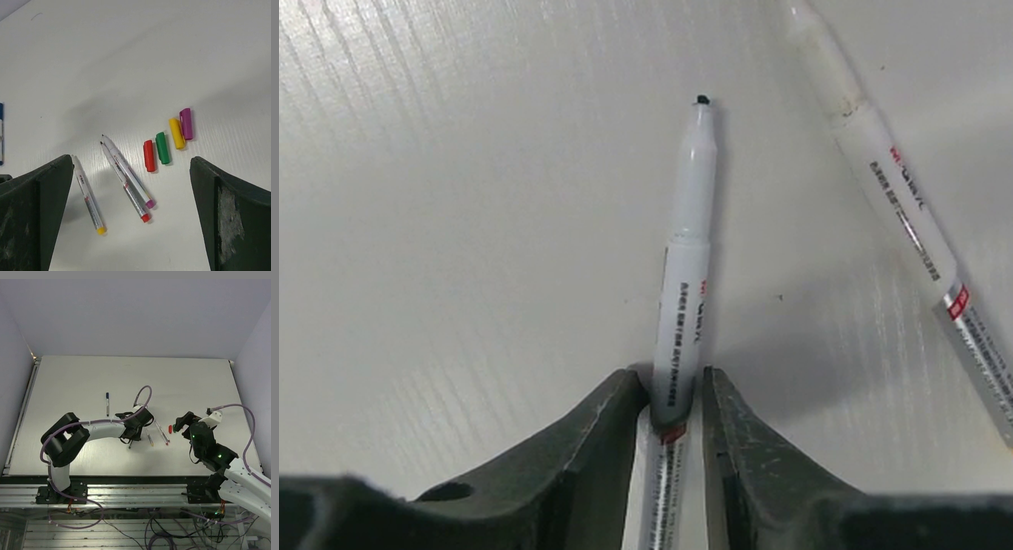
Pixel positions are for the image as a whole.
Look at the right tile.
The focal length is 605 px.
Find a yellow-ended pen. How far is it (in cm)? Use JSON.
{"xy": [905, 226], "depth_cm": 13.0}
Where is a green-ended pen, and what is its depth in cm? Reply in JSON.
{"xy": [688, 240], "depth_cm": 12.9}
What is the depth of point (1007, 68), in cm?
11.9
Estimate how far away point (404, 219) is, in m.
0.13
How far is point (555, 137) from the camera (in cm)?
12.4
